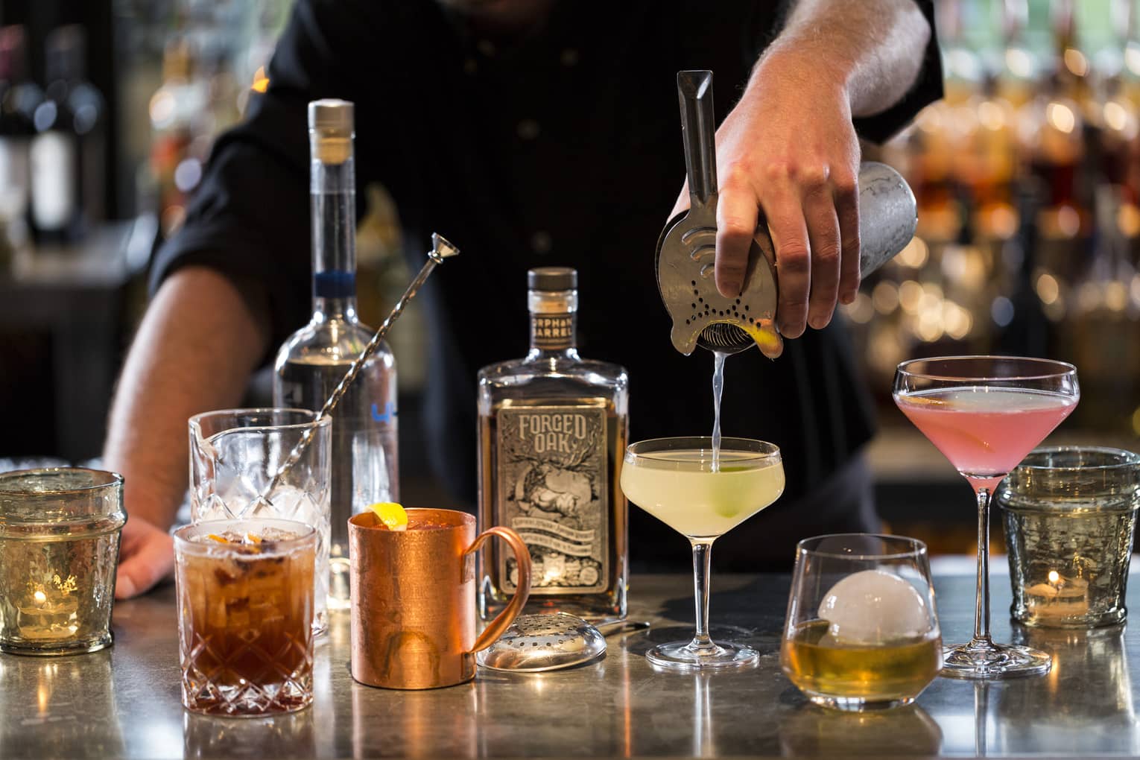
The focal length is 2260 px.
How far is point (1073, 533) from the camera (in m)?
1.498
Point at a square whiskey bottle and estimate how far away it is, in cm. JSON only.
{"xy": [554, 465], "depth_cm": 152.2}
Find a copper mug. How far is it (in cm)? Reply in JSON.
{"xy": [422, 598], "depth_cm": 137.3}
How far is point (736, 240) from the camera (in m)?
1.345
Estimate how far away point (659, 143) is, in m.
1.993
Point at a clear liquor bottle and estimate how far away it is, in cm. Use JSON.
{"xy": [342, 346], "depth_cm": 158.3}
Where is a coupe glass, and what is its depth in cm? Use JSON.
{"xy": [985, 454], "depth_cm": 144.6}
